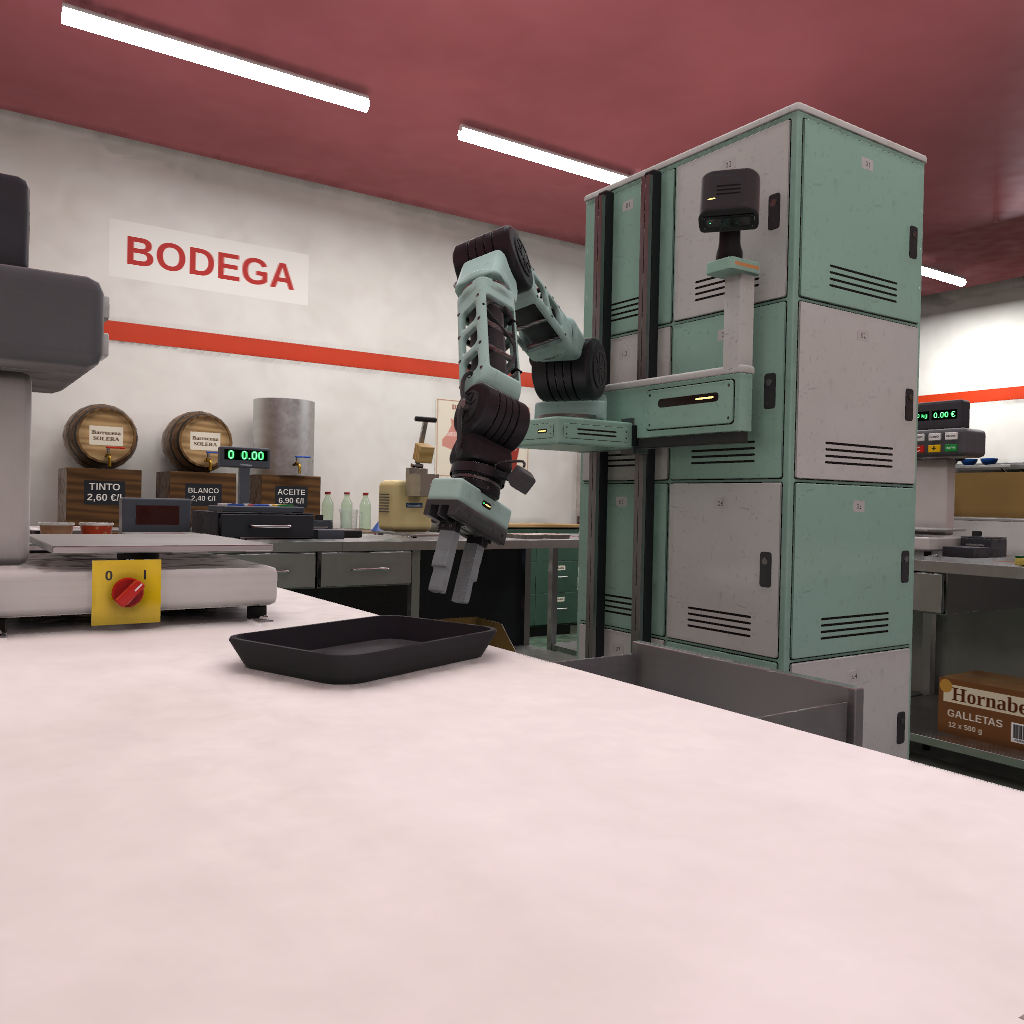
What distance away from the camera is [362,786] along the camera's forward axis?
52.1cm

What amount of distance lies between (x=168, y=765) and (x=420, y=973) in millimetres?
301

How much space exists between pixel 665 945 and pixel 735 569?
122.8 centimetres

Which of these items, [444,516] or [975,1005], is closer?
[975,1005]

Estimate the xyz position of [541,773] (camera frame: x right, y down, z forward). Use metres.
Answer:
(0.019, 0.166, 0.554)

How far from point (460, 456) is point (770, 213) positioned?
770 millimetres

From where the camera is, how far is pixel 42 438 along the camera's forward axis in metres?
5.264

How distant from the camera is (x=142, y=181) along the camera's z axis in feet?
18.207

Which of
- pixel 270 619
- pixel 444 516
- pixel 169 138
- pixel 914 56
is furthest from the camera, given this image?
pixel 169 138

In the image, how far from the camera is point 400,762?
1.872ft

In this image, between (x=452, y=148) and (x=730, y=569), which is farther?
(x=452, y=148)

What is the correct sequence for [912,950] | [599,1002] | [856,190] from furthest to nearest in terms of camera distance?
[856,190], [912,950], [599,1002]

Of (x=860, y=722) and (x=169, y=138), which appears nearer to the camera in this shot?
(x=860, y=722)

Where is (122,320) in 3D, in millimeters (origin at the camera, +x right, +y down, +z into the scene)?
(-2461, -1210, 5500)

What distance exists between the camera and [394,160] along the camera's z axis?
5759 mm

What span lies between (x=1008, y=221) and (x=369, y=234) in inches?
192.34

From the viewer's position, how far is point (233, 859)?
1.352 ft

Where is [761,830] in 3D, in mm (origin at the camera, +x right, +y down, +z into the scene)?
(133, 170, 464)

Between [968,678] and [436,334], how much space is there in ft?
15.377

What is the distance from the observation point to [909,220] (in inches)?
63.14

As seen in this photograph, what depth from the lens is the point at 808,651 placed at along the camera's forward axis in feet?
4.807

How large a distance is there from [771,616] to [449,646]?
744mm

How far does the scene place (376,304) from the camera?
6.476 m
